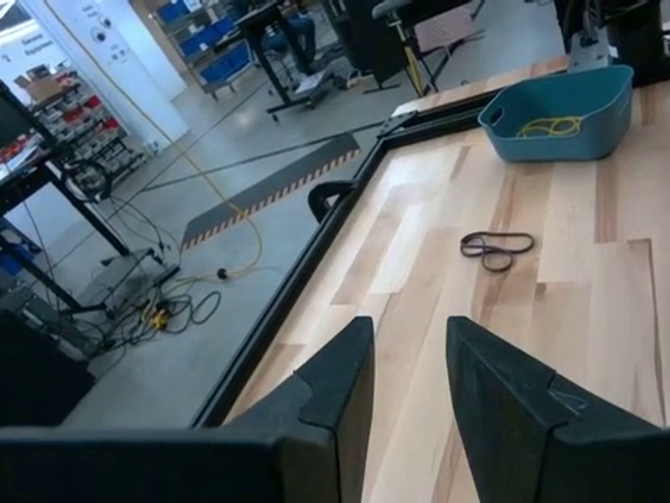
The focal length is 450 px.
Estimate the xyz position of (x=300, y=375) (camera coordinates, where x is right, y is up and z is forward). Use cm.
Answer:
(-0.5, -2.0, 7.5)

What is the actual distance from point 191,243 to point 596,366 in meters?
3.244

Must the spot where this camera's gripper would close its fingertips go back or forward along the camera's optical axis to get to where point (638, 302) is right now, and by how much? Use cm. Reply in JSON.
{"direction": "forward", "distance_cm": 20.5}

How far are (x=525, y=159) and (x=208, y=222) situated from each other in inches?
125.38

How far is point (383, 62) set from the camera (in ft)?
11.660

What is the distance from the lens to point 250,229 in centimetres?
298.7

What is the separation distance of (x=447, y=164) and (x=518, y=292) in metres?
0.278

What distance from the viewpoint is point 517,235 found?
1.420 ft

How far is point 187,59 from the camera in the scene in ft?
19.822

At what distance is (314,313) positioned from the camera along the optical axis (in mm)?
500

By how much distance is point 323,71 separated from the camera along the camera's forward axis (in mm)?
4831

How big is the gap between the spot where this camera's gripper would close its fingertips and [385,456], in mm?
254

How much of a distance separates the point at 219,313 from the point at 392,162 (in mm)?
1865

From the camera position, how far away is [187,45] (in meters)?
5.998

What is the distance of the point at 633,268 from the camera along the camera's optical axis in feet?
1.102

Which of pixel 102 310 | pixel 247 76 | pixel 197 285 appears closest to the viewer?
pixel 197 285

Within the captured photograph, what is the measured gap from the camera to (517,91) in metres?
0.559

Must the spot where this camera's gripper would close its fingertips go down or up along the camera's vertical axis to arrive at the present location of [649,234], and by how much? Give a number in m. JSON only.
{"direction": "up", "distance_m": 0.035}

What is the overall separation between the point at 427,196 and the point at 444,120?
178 millimetres

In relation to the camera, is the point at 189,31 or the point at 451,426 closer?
the point at 451,426

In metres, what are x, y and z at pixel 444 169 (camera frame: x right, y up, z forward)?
(0.147, 0.109, 0.598)

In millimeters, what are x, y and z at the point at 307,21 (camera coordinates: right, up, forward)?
(-275, 2387, 4737)

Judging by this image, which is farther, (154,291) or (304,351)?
(154,291)

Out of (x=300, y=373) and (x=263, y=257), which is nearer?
(x=300, y=373)

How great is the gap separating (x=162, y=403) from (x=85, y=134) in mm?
4627

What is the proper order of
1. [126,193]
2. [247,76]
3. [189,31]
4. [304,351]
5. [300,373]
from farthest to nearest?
[247,76]
[189,31]
[126,193]
[304,351]
[300,373]

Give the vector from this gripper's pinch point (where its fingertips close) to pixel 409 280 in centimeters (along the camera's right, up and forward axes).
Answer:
(5.9, -1.0, 35.6)
